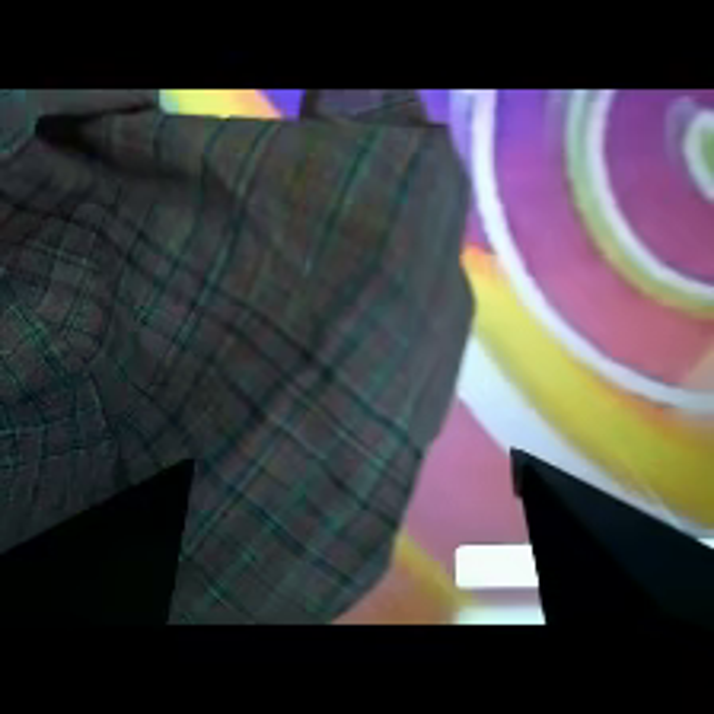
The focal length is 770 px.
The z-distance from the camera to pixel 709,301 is 10.5 in.
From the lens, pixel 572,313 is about 10.6 in away.
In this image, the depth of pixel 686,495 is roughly 11.4 in.
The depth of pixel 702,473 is 11.3 in.
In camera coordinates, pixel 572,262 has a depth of 10.4 in.
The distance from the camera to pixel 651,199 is 10.1 in.
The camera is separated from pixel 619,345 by 10.7 in.
